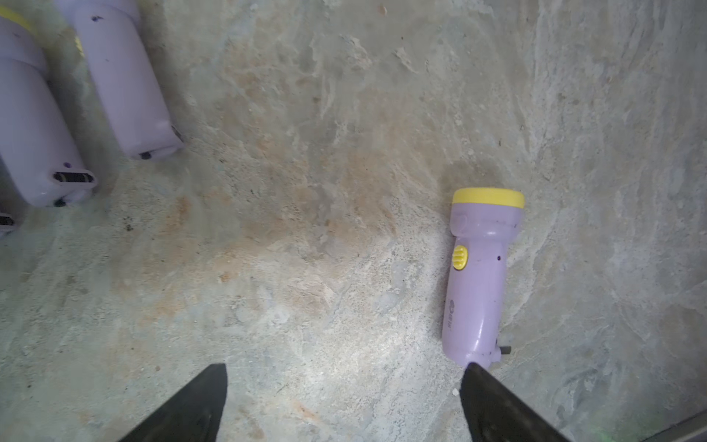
Operator: How far is the bumpy yellow button at (460, 256) laterally from where the fingertips are in meters? Positive means right.
Robot: 0.09
Operator: How far in the gripper's pointing direction does the bumpy yellow button at (460, 256) lie beyond the fingertips in meters?
Robot: 0.10
